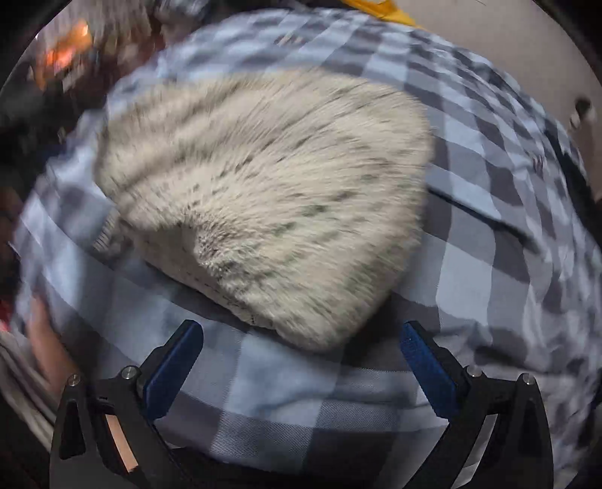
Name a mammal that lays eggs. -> The platypus is a mammal that lays eggs.
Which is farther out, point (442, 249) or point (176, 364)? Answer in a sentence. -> Comparing how far point (442, 249) and point (176, 364) are from the camera, the farther is point (442, 249).
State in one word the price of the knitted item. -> Unknown.
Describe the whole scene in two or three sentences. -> A cream knitted item with darker flecks is above a blue, white and dark checked cloth, and it looks blurred as if moving. Two gripper fingers with blue pads reach in from the bottom of the view. The background is blurry, with a dark cluttered area at the upper left and a plain pale surface at the upper right.
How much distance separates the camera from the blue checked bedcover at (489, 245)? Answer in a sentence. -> The camera sees the blue checked bedcover at (489, 245) at a depth of 14.7 cm.
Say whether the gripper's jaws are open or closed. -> The gripper's jaws are open.
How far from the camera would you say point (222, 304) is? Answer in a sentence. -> Point (222, 304) is at a depth of 12.4 cm.
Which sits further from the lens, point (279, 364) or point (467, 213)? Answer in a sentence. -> Comparing point (279, 364) and point (467, 213), the more distant object is point (467, 213).
